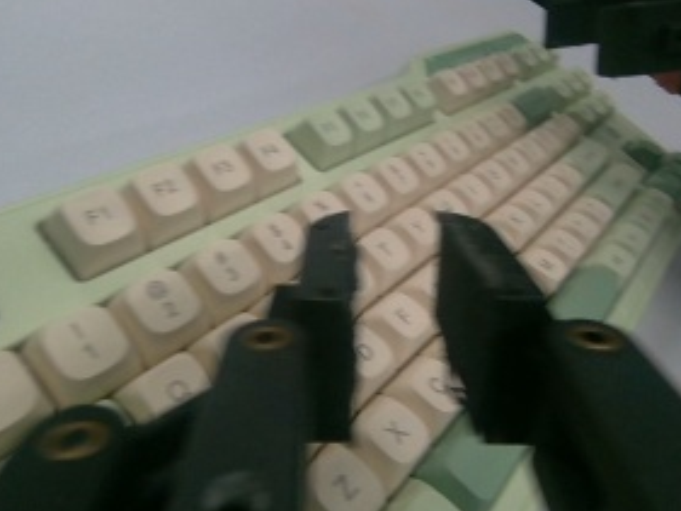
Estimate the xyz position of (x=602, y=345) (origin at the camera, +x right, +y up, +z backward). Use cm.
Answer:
(3.5, -1.2, -7.1)

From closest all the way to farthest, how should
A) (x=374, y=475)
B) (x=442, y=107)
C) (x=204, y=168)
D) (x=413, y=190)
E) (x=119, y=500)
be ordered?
(x=119, y=500) < (x=374, y=475) < (x=204, y=168) < (x=413, y=190) < (x=442, y=107)

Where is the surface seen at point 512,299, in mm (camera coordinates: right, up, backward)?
(25, -6, -75)

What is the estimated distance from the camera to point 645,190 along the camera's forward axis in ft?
0.828

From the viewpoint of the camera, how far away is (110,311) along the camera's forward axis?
0.114 meters

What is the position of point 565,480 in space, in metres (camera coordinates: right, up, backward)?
(0.029, -0.029, -0.068)

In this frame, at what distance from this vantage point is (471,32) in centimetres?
39.5

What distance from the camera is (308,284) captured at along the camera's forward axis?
0.273ft

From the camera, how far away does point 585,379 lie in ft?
0.208

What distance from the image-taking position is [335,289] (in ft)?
0.269

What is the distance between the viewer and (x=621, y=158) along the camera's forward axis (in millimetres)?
273

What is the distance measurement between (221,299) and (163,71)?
15.1 cm

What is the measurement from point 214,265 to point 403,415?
58 mm

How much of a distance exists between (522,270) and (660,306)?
8.23 inches

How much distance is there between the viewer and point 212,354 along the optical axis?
0.119 m

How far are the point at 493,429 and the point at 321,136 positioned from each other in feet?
0.392

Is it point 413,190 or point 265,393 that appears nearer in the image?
point 265,393

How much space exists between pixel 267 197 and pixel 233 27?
16.3 cm

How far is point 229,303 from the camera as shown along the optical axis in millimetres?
128

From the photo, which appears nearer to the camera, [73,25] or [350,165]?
[350,165]

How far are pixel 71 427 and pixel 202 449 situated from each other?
0.062 ft

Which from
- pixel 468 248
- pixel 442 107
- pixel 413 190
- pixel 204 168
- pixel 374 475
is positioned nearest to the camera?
pixel 468 248
